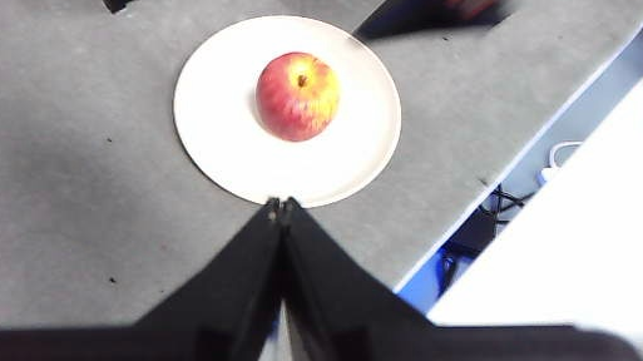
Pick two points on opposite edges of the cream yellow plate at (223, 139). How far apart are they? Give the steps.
True size: about 20.6 cm
Edges: (173, 102), (400, 119)
Size in pixels = sqrt((400 - 173)^2 + (119 - 102)^2) = 228 px
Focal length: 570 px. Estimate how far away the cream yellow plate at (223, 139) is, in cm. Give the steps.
Distance from the camera = focal length * true size / size in pixels = 570 * 20.6 / 228 = 51.5 cm
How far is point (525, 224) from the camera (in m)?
0.497
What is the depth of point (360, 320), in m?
0.079
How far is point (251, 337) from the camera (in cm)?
8.7
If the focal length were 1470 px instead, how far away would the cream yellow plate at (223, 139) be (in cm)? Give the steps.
Distance from the camera = focal length * true size / size in pixels = 1470 * 20.6 / 228 = 132.8 cm
